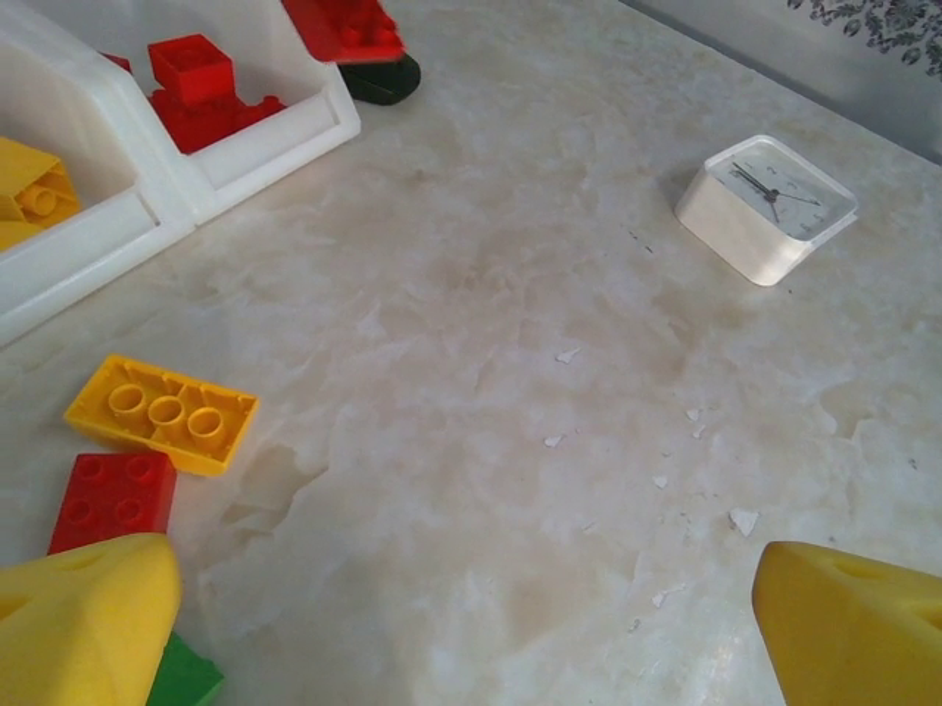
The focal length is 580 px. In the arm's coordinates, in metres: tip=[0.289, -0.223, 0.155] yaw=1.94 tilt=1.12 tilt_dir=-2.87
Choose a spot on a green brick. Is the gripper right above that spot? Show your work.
Green brick: pixel (184, 678)
Going straight down, the gripper lands at: (384, 694)
Error right in the image ≈ -0.063 m
Error up in the image ≈ 0.000 m
Image right, in the arm's axes = (cos(yaw), sin(yaw)) = (cos(1.94), sin(1.94)) = (-0.361, 0.933)
Image up, in the arm's axes = (-sin(yaw), cos(yaw)) = (-0.933, -0.361)
Move = error right × image right + error up × image up = -0.063 × (-0.361, 0.933) + 0.000 × (-0.933, -0.361) = (0.023, -0.059) m
Goal = tip + move = (0.289, -0.223) + (0.023, -0.059) = (0.312, -0.282) m
Length of the move = √(0.023² + (-0.059)²) = 0.063 m
Lined up (within 0.02 m)? 0.063 ≥ 0.02, so no
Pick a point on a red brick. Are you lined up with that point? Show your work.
Red brick: pixel (111, 502)
Going straight down, the gripper lands at: (384, 694)
Error right in the image ≈ -0.103 m
Error up in the image ≈ 0.053 m
Image right, in the arm's axes = (cos(yaw), sin(yaw)) = (cos(1.94), sin(1.94)) = (-0.361, 0.933)
Image up, in the arm's axes = (-sin(yaw), cos(yaw)) = (-0.933, -0.361)
Move = error right × image right + error up × image up = -0.103 × (-0.361, 0.933) + 0.053 × (-0.933, -0.361) = (-0.012, -0.115) m
Goal = tip + move = (0.289, -0.223) + (-0.012, -0.115) = (0.277, -0.338) m
Length of the move = √((-0.012)² + (-0.115)²) = 0.116 m
Lined up (within 0.02 m)? 0.116 ≥ 0.02, so no
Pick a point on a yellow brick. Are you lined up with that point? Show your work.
Yellow brick: pixel (164, 416)
Going straight down, the gripper lands at: (384, 694)
Error right in the image ≈ -0.098 m
Error up in the image ≈ 0.091 m
Image right, in the arm's axes = (cos(yaw), sin(yaw)) = (cos(1.94), sin(1.94)) = (-0.361, 0.933)
Image up, in the arm's axes = (-sin(yaw), cos(yaw)) = (-0.933, -0.361)
Move = error right × image right + error up × image up = -0.098 × (-0.361, 0.933) + 0.091 × (-0.933, -0.361) = (-0.050, -0.124) m
Goal = tip + move = (0.289, -0.223) + (-0.050, -0.124) = (0.239, -0.347) m
Length of the move = √((-0.050)² + (-0.124)²) = 0.134 m
Lined up (within 0.02 m)? 0.134 ≥ 0.02, so no
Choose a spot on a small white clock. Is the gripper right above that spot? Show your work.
Small white clock: pixel (766, 206)
Going straight down, the gripper lands at: (384, 694)
Error right in the image ≈ 0.218 m
Error up in the image ≈ 0.275 m
Image right, in the arm's axes = (cos(yaw), sin(yaw)) = (cos(1.94), sin(1.94)) = (-0.361, 0.933)
Image up, in the arm's axes = (-sin(yaw), cos(yaw)) = (-0.933, -0.361)
Move = error right × image right + error up × image up = 0.218 × (-0.361, 0.933) + 0.275 × (-0.933, -0.361) = (-0.335, 0.104) m
Goal = tip + move = (0.289, -0.223) + (-0.335, 0.104) = (-0.046, -0.119) m
Length of the move = √((-0.335)² + 0.104²) = 0.351 m
Lined up (within 0.02 m)? 0.351 ≥ 0.02, so no
